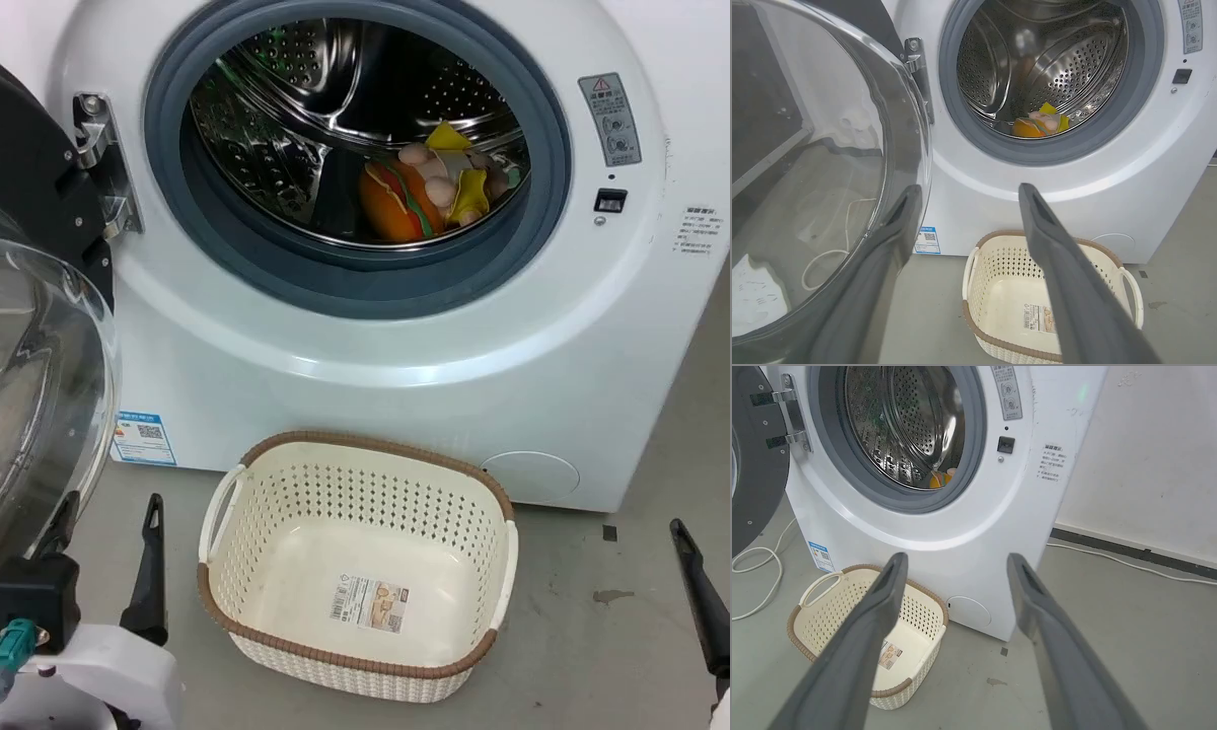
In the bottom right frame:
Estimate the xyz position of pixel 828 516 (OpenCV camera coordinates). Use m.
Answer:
(-0.353, -0.075, 0.564)

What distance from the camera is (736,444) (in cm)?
34.5

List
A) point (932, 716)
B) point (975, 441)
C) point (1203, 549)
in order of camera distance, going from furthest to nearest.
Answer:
point (1203, 549)
point (932, 716)
point (975, 441)

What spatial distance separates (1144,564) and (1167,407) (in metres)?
0.515

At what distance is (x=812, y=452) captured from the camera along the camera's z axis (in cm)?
48.6

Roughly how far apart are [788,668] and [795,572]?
0.335m

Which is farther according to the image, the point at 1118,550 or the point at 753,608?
the point at 1118,550

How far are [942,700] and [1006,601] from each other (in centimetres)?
25.8

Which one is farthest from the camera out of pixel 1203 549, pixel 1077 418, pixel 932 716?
pixel 1203 549

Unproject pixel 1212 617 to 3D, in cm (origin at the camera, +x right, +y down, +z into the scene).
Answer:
(72.7, 21.1, 79.1)

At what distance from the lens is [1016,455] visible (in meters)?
0.367

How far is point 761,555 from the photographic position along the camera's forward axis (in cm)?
78.9

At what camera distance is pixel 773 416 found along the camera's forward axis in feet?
1.322

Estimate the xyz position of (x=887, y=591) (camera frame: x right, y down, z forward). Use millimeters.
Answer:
(-31, 15, 84)

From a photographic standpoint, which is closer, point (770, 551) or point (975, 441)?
point (975, 441)

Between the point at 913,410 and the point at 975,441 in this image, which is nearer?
the point at 975,441

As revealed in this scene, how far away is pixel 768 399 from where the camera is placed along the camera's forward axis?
0.390 m

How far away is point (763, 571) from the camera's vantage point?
0.737 m

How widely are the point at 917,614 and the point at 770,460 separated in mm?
454

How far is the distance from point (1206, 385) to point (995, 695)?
0.922m

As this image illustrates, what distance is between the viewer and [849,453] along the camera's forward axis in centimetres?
49.6

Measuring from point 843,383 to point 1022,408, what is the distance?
0.355m

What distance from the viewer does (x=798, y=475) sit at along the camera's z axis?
0.515 metres
